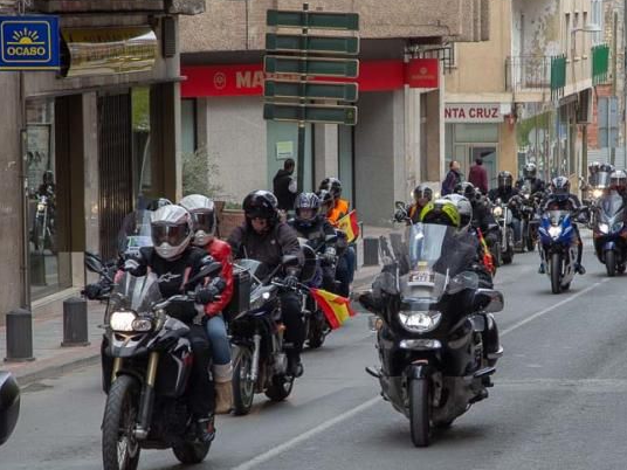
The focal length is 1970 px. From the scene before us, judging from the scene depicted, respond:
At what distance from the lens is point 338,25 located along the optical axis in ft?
98.8

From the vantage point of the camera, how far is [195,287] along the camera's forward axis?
485 inches

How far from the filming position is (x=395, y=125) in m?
46.4

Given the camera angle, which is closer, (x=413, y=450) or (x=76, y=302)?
(x=413, y=450)

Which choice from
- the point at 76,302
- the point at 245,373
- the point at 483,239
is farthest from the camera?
the point at 483,239

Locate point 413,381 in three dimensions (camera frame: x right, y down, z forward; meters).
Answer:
(0.67, 0.98, 13.10)

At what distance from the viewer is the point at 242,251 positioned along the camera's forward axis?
638 inches

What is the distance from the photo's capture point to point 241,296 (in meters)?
14.5

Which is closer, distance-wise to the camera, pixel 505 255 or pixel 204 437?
pixel 204 437

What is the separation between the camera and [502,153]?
59.5 m

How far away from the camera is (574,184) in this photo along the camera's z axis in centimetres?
7092

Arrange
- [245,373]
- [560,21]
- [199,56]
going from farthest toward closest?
[560,21]
[199,56]
[245,373]

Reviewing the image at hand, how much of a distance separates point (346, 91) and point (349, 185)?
1712cm

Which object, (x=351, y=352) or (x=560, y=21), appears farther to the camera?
(x=560, y=21)

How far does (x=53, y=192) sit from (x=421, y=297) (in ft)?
44.6

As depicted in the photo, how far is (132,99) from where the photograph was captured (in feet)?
99.1

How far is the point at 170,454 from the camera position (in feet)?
43.2

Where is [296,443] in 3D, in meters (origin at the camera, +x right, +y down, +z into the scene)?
(-0.12, 1.43, 13.53)

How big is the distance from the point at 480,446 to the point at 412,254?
1393 millimetres

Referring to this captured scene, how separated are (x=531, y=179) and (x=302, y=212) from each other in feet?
57.7

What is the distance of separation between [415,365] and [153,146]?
1892cm

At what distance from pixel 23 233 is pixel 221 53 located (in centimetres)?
1737

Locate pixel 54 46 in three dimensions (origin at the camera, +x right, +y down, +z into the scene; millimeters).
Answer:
(-2876, -2097, 22079)
